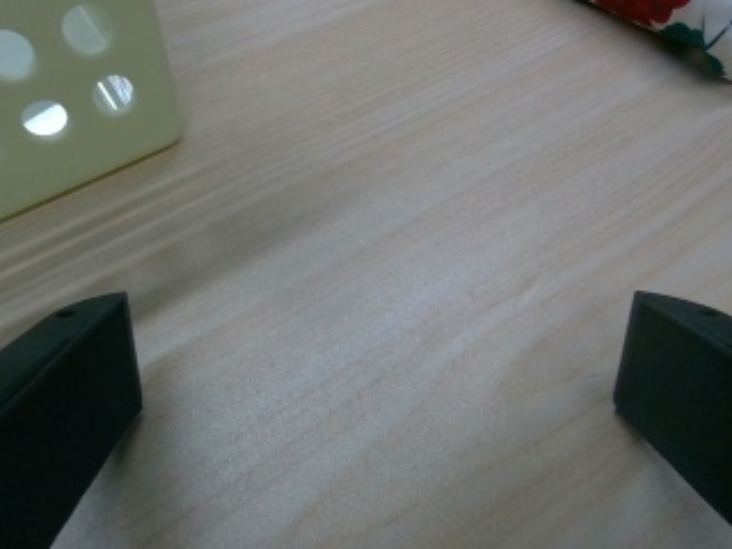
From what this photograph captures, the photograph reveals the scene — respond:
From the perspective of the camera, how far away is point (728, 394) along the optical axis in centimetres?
7.0

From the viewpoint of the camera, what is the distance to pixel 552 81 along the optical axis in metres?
0.152

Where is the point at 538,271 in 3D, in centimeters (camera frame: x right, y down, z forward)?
(3.9, -0.1, 11.5)

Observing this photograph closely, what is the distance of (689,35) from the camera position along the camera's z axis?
0.505 feet

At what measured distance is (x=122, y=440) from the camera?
89 millimetres

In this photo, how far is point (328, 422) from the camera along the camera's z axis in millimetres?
93

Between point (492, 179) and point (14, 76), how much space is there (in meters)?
0.107

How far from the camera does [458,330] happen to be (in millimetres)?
105

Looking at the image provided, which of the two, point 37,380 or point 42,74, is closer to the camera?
point 37,380

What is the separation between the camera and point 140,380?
95 mm

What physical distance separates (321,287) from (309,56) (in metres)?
0.083

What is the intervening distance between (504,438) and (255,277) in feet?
0.198

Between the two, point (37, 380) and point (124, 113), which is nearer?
point (37, 380)

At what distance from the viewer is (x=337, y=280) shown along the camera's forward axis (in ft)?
0.361

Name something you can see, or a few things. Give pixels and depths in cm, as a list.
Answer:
- cloth [721, 28]: 14.8 cm

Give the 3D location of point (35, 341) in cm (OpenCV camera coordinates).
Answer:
(-4.4, 0.9, 6.4)

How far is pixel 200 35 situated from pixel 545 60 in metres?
0.109
